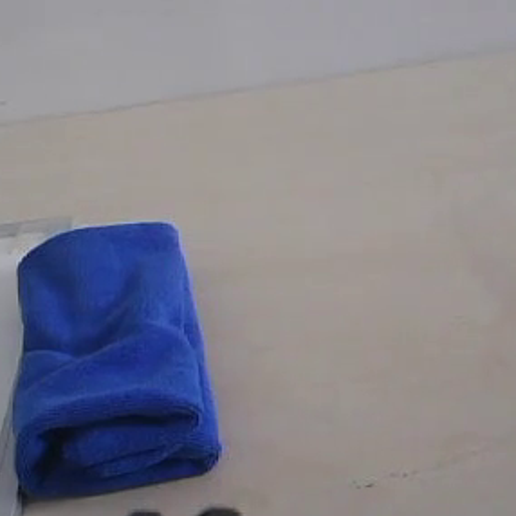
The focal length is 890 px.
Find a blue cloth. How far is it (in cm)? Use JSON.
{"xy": [114, 414], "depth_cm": 33.8}
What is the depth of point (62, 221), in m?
0.534
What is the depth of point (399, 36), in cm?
62.1
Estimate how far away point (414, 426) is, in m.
0.357
